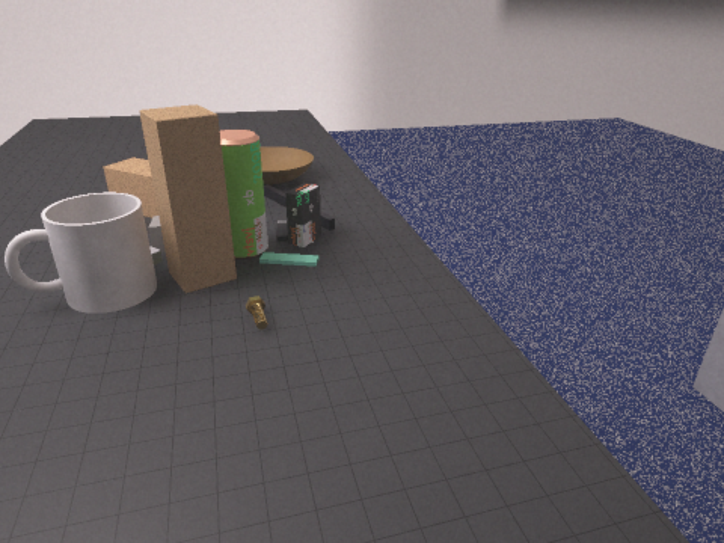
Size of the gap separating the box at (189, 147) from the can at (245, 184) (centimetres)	0.9
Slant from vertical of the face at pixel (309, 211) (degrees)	0
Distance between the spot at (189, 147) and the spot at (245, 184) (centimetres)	8.9
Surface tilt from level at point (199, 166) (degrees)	90
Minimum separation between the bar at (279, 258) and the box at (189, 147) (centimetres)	3.5
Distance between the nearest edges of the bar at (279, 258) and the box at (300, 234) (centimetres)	2.6
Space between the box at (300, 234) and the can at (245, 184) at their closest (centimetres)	2.5
